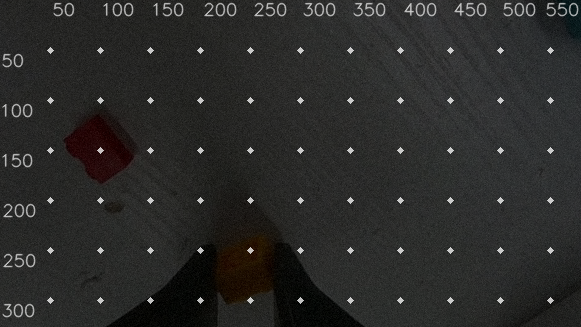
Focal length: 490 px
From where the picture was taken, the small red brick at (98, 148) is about 13 cm away.
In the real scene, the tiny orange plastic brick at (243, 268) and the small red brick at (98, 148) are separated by 5 cm, point to point.
